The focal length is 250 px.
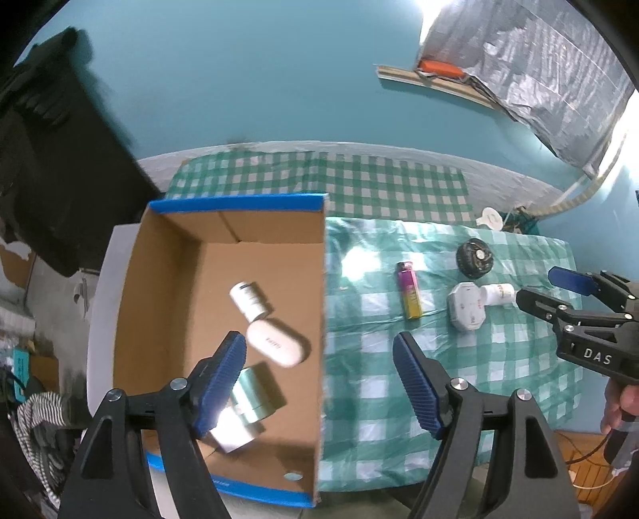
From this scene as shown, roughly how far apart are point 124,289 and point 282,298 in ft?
0.653

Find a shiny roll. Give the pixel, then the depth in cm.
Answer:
[252, 395], 24.0 cm

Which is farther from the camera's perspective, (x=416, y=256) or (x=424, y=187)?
(x=424, y=187)

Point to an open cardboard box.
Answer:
(320, 280)

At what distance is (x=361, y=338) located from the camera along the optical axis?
29.6 cm

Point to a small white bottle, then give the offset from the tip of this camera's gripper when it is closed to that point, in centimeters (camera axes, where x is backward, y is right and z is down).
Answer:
[248,300], offset (-15.8, -8.4, 0.3)

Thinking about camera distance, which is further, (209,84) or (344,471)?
(209,84)

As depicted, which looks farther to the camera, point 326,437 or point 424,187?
point 424,187

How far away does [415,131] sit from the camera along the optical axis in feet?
2.262

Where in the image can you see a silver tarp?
[539, 72]

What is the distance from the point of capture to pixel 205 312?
308 mm

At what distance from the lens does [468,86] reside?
468 millimetres

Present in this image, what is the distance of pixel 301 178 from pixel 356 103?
0.310 meters

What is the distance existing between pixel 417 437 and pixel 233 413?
0.769 ft

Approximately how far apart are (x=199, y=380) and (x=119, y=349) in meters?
0.214

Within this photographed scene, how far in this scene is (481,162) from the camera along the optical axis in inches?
29.33

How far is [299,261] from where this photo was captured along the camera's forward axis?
33.0cm

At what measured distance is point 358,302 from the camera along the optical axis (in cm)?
31.3

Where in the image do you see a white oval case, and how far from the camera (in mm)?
(278, 345), 266 mm

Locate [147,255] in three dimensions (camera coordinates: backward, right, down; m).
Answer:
(-0.250, -0.211, -0.016)

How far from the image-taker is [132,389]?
0.199m

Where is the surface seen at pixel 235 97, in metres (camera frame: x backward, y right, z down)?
(-0.601, -0.260, -0.539)
